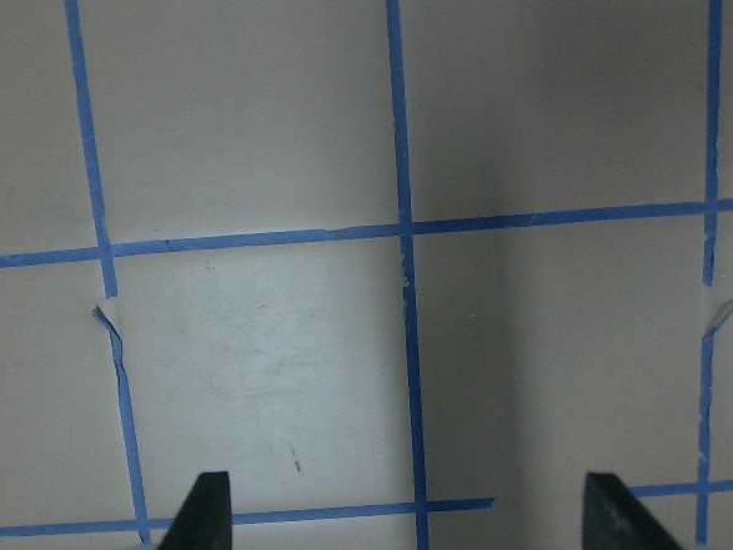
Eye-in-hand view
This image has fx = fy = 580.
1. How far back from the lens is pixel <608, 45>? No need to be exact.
Approximately 0.44m
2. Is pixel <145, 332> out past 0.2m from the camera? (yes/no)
Yes
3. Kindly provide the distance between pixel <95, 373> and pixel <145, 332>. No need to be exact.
Approximately 0.06m
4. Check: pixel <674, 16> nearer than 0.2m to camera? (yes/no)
No
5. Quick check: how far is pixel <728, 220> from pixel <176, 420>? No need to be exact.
Approximately 0.48m
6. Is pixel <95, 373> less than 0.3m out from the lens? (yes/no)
No
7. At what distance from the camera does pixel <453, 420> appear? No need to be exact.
Approximately 0.49m
